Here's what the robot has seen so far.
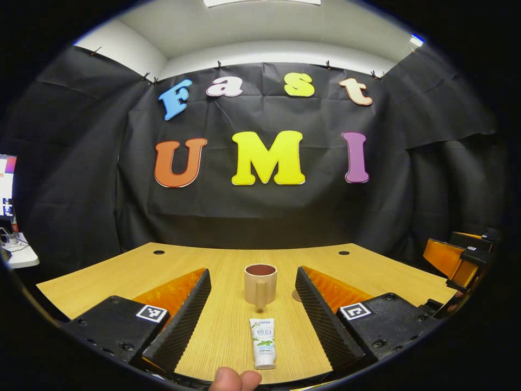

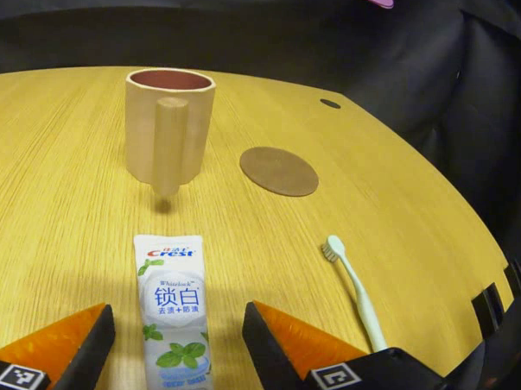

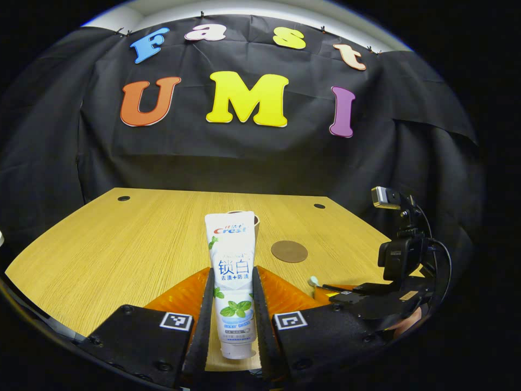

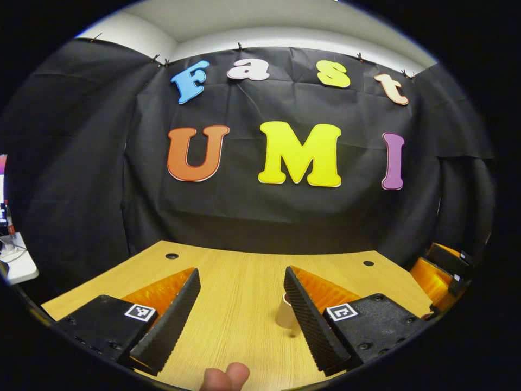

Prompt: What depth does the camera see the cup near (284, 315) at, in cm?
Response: 26.5cm

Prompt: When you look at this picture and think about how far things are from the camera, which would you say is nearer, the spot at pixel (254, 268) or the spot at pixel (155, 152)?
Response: the spot at pixel (254, 268)

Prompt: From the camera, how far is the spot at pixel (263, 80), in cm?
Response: 65.3cm

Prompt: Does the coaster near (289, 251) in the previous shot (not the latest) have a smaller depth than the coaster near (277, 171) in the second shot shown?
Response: no

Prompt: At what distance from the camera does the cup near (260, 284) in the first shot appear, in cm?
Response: 28.3cm

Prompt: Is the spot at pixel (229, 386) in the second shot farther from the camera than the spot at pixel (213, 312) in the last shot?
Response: no

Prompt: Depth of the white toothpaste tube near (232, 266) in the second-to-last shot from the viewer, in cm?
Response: 12.2cm

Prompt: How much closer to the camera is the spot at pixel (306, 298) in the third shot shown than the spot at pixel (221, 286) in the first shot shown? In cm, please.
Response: 29.5cm

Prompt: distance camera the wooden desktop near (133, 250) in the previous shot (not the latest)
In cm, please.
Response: 27.9cm

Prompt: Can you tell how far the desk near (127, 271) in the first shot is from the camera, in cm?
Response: 36.4cm

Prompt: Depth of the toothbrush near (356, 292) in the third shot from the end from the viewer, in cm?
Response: 19.3cm

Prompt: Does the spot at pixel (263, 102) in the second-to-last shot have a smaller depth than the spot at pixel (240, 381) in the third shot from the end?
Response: no

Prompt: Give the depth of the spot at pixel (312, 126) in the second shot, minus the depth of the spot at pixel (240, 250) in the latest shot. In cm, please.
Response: -27.5cm

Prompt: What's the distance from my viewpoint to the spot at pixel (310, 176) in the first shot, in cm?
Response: 78.6cm

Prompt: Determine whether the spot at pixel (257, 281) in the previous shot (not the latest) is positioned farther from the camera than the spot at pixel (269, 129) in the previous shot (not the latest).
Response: no

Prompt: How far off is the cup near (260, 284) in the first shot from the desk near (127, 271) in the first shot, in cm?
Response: 42.3cm

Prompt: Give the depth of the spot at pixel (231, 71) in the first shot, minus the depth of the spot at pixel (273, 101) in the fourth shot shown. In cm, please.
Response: 15.1cm

